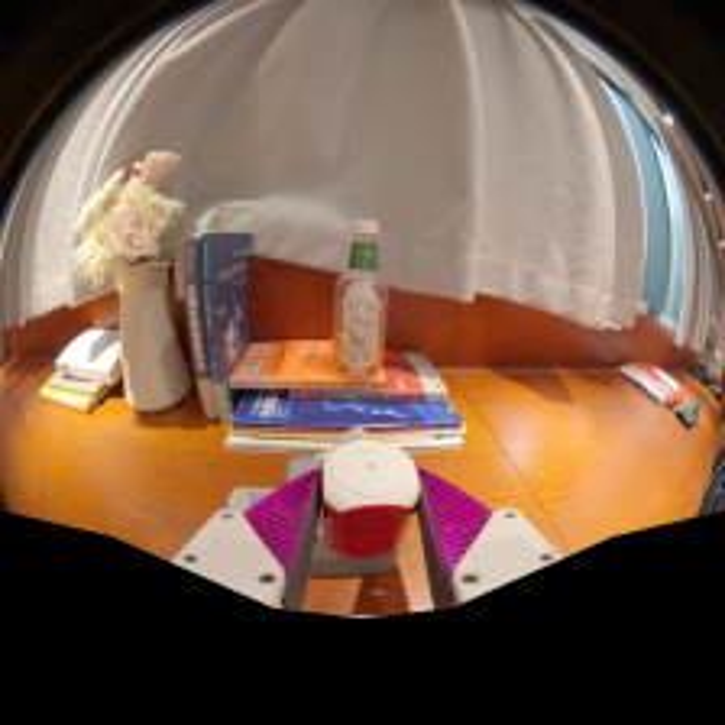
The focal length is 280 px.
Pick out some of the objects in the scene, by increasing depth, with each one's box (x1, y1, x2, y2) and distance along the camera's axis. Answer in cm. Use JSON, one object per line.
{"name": "blue book", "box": [184, 240, 217, 421], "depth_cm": 25.0}
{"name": "dark blue upright book", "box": [201, 233, 252, 421], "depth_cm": 30.2}
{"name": "clear plastic bottle", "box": [333, 220, 388, 379], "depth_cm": 32.2}
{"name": "white vase", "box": [117, 262, 191, 411], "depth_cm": 32.8}
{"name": "blue book", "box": [230, 392, 463, 430], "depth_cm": 33.7}
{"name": "orange book", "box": [230, 340, 288, 388], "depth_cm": 38.4}
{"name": "orange book", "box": [275, 340, 385, 388], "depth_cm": 39.8}

